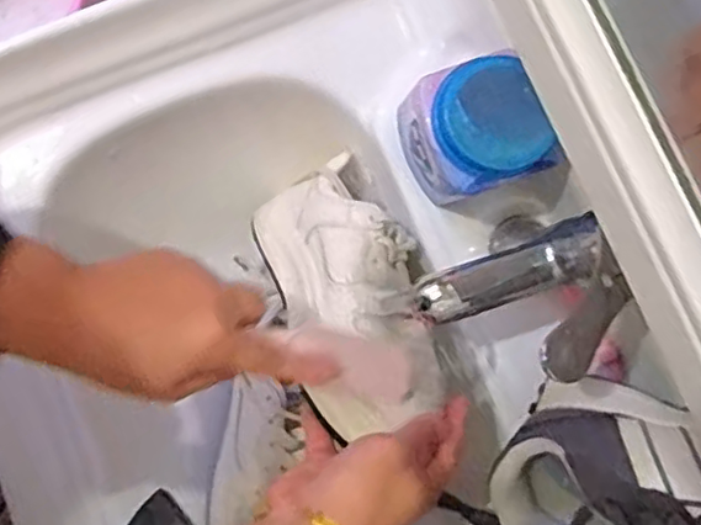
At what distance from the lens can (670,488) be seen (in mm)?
434

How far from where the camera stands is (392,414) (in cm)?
46.8

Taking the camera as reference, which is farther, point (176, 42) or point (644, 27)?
point (644, 27)

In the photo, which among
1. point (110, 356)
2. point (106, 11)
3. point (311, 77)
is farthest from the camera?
point (311, 77)

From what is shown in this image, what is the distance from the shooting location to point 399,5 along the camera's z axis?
0.559 meters

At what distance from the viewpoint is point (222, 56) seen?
55.5 cm

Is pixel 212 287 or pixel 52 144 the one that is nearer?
pixel 212 287

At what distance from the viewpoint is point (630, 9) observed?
608 mm

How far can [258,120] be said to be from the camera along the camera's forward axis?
0.588 meters

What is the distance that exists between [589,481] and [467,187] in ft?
0.597

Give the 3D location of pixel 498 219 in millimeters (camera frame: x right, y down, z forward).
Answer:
(111, -38, 570)

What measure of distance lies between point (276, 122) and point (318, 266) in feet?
0.446

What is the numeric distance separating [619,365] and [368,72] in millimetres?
294

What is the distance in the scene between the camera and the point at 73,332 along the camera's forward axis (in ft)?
1.146

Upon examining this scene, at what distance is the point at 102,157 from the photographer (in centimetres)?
56.6

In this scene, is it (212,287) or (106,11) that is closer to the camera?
(212,287)

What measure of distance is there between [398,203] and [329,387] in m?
0.172

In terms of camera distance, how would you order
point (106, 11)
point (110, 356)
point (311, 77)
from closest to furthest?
point (110, 356), point (106, 11), point (311, 77)

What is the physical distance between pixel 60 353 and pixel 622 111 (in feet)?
0.915

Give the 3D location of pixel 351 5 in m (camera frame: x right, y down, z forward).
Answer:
(0.000, -0.214, 0.561)

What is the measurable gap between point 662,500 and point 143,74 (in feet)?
1.469

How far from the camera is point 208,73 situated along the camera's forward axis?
556 mm

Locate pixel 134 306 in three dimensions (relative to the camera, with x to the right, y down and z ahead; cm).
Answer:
(-11.4, 2.1, 36.5)
